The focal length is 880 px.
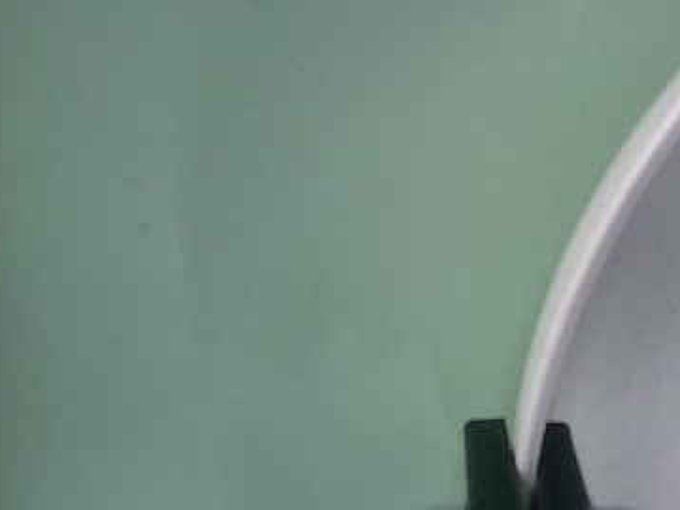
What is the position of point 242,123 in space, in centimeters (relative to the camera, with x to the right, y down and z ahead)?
(-1.6, -2.2, 14.8)

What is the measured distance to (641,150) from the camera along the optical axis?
13.9 centimetres

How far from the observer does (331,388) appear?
6.45 inches

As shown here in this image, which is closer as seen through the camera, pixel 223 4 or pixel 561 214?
pixel 223 4

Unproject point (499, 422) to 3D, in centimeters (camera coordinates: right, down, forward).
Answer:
(2.8, 2.9, 15.1)

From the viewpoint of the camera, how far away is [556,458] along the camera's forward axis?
0.448 feet

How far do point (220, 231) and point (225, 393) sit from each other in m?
0.03

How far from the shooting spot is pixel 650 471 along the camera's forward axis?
0.16m

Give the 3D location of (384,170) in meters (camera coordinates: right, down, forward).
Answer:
(0.008, -0.015, 0.158)

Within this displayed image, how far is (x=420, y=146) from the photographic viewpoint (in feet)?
0.52

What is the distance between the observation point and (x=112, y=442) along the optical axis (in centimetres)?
15.3

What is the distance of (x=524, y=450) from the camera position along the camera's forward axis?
0.14 m

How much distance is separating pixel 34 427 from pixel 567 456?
3.36 inches

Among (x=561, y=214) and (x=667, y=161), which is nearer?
(x=667, y=161)

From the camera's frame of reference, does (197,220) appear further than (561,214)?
No

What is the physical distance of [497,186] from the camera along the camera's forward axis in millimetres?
167

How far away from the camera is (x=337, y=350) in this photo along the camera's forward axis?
0.16m

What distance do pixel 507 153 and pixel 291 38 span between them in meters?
0.05

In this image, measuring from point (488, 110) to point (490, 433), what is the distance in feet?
0.20

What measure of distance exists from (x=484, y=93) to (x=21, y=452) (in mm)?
100

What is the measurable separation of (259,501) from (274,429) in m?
0.01
